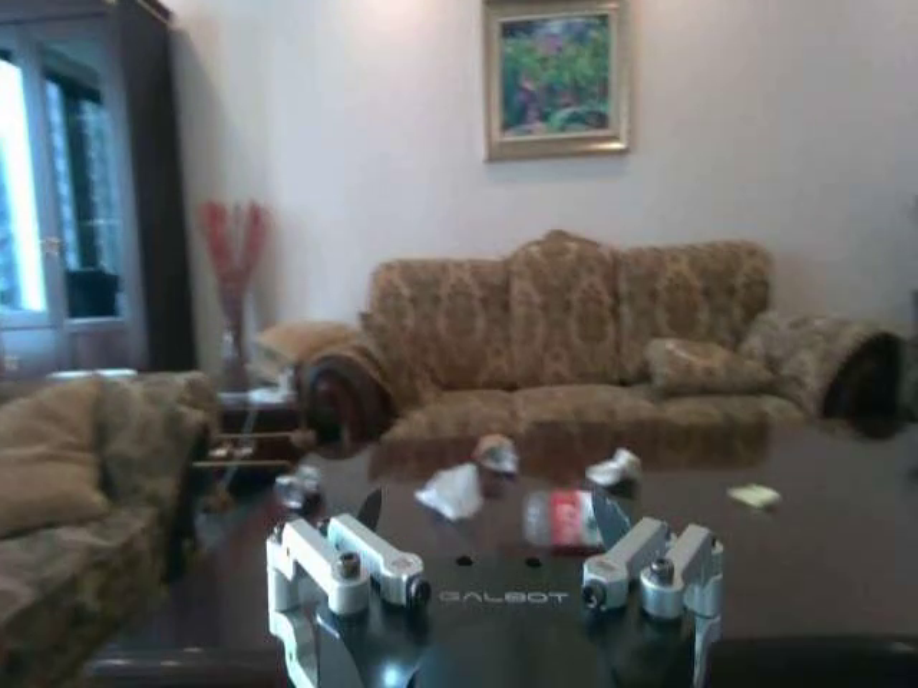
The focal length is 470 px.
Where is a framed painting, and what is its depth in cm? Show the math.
Position in the image: (555, 56)
Edges: (485, 80), (627, 80)
Apparent span = 627 - 485 = 142 px
Physical span ≈ 77.0 cm
Distance from the camera = focal length · physical span / apparent span = 470 · 77.0 / 142 = 254.9 cm
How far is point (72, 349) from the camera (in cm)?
243.6
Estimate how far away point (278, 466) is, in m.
1.97
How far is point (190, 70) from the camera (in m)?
2.70
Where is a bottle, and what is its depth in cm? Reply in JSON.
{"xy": [560, 522], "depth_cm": 75.9}
